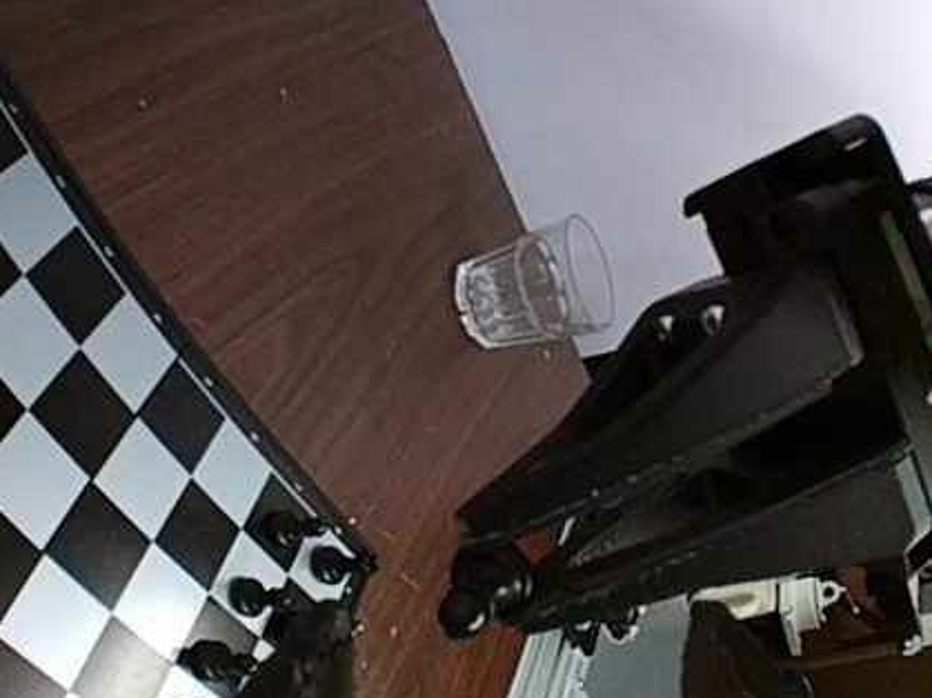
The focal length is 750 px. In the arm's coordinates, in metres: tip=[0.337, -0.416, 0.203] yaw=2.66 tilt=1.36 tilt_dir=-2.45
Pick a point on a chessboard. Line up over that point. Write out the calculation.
Chessboard: at (1, 405)
Where the gripper would land: (522, 639)
Error right in the image ≈ -0.016 m
Error up in the image ≈ 0.066 m
Image right, in the arm's axes = (cos(yaw), sin(yaw)) = (cos(2.66), sin(2.66)) = (-0.886, 0.463)
Image up, in the arm's axes = (-sin(yaw), cos(yaw)) = (-0.463, -0.886)
Move = error right × image right + error up × image up = -0.016 × (-0.886, 0.463) + 0.066 × (-0.463, -0.886) = (-0.016, -0.066) m
Goal = tip + move = (0.337, -0.416) + (-0.016, -0.066) = (0.321, -0.482) m
Distance to move = √((-0.016)² + (-0.066)²) = 0.068 m
Lined up before moving (within 0.02 m)? 0.068 ≥ 0.02, so no
